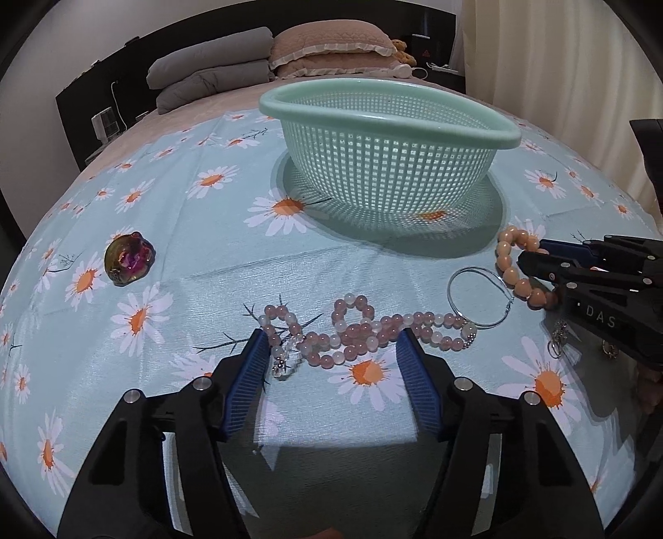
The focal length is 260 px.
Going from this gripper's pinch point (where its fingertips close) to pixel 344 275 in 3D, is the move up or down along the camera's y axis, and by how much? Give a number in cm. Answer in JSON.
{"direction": "up", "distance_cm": 3.2}

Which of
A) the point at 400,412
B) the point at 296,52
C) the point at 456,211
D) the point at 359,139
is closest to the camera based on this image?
the point at 400,412

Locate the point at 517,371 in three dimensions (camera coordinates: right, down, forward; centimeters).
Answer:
(9.5, 5.2, 9.7)

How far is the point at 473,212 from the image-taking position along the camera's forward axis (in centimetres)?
17.9

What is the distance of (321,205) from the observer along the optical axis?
0.183 m

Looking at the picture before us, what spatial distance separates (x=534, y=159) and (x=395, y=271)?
34.1cm

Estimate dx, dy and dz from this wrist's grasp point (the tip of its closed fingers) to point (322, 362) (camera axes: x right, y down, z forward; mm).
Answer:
(-3, 7, -21)

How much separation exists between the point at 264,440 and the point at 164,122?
3.220 ft

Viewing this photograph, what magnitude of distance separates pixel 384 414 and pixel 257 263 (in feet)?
0.357

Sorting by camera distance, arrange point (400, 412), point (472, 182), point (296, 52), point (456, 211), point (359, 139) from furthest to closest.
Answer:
point (296, 52), point (456, 211), point (472, 182), point (359, 139), point (400, 412)

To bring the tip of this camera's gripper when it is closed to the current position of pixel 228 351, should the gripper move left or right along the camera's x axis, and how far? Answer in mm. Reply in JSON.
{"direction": "left", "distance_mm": 50}

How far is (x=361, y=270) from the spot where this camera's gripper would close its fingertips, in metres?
0.042

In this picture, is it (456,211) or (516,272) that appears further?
(456,211)

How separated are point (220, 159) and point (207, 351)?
22.9 cm

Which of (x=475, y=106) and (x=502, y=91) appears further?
(x=502, y=91)

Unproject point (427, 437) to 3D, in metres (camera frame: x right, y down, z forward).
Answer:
(0.040, 0.068, 0.083)

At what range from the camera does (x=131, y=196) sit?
240 mm

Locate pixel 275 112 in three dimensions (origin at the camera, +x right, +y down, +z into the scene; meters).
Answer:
(-0.032, -0.092, 0.126)

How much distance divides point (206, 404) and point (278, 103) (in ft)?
0.504

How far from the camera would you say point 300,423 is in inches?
3.58

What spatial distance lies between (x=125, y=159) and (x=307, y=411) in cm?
62.2

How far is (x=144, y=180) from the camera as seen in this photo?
266mm

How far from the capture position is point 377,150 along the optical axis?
0.389ft

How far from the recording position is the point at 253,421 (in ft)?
0.298

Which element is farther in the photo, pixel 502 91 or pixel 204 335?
pixel 502 91

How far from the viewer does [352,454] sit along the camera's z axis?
0.265 feet

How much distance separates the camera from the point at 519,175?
226mm
